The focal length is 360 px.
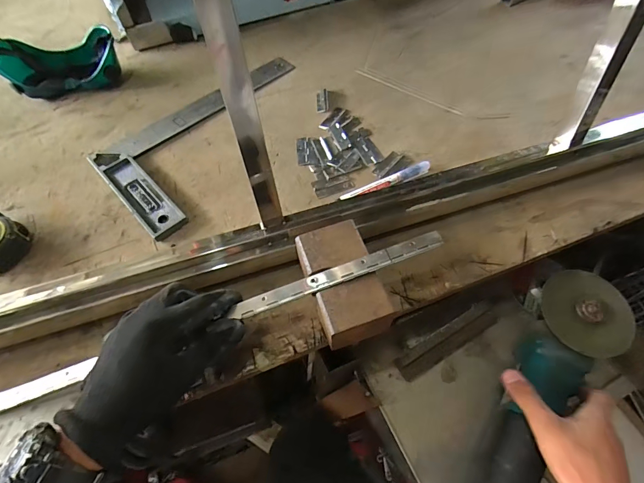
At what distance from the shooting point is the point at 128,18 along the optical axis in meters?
0.613

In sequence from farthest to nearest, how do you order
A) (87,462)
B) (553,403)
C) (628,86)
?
(628,86), (553,403), (87,462)

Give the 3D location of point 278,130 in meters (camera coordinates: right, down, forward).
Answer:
(-0.065, -0.165, 0.540)

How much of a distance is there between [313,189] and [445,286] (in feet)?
0.675

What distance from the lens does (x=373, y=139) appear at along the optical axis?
525 millimetres

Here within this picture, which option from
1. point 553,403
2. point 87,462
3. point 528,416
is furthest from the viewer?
point 553,403

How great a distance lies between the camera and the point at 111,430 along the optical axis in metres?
0.270

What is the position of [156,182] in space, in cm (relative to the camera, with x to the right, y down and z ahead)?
(-22.4, -8.0, 49.1)

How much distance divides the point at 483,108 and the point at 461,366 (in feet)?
1.241

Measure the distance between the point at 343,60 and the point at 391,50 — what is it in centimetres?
8.8

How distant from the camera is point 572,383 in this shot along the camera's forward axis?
40.6cm

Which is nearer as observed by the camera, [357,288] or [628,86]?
[357,288]

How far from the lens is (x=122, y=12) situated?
60.2 cm

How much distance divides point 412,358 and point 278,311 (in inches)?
7.20

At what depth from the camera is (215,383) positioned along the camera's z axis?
36.0 centimetres

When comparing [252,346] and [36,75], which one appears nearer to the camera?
[252,346]

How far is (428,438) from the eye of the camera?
430 millimetres

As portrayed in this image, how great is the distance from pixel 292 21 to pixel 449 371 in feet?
2.218

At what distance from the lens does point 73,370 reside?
13.77 inches

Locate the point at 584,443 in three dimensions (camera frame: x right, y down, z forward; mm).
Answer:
(231, 178, 319)

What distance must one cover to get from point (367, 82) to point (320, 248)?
1.204 feet

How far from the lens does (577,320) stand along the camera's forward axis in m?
0.410

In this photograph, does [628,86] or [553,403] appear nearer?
[553,403]
